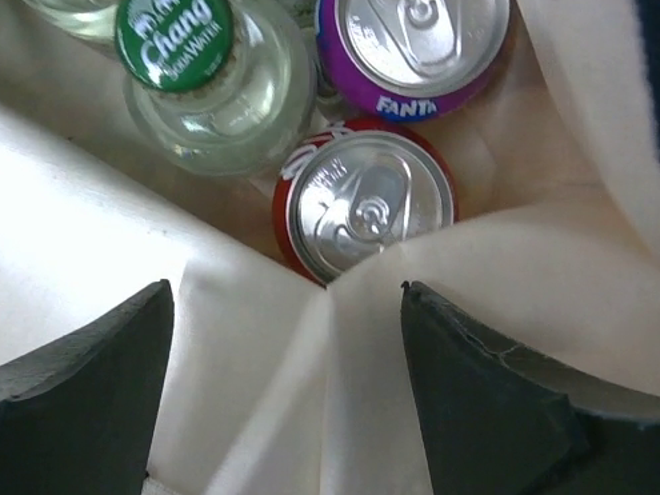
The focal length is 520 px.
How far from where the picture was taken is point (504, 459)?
0.273 ft

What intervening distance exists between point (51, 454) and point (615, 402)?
78 millimetres

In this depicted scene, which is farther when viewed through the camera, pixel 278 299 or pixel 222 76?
pixel 278 299

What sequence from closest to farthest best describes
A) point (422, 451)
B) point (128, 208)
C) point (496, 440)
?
1. point (496, 440)
2. point (422, 451)
3. point (128, 208)

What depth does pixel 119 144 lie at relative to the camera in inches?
10.02

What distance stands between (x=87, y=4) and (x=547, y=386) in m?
0.167

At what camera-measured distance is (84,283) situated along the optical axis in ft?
0.547

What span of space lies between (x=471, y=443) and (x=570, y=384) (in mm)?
23

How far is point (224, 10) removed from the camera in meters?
0.109

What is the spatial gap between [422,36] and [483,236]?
6.4 centimetres

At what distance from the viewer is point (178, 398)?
0.160 m

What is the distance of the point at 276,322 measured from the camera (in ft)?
0.522

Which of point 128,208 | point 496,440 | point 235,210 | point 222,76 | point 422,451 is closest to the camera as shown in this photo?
point 496,440

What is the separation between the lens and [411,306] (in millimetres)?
141

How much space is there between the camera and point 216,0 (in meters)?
0.108

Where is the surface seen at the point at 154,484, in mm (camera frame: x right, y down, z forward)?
(-57, 77, 165)

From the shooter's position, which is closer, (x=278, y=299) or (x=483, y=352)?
(x=483, y=352)

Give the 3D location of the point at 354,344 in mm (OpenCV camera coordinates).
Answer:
(7, 28, 154)

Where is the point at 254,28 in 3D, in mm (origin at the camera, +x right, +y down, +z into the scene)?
(-22, -64, 151)

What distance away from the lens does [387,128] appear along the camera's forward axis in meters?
0.173

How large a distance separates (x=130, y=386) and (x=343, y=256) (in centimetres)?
8.4

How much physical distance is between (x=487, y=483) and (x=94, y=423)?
68mm
